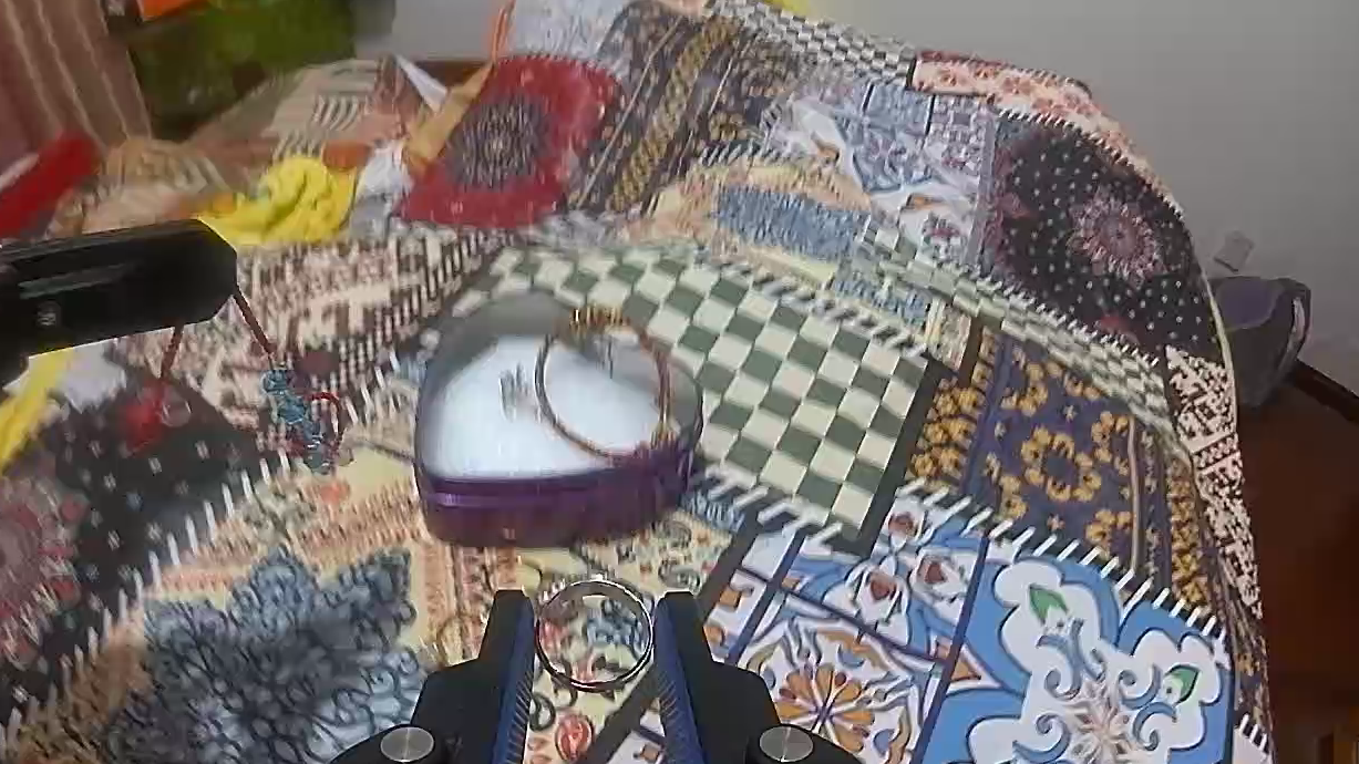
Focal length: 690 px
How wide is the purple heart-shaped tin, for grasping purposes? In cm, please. 9.7cm
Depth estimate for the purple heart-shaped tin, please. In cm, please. 21.3cm
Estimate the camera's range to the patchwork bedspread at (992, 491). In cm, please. 24.1cm
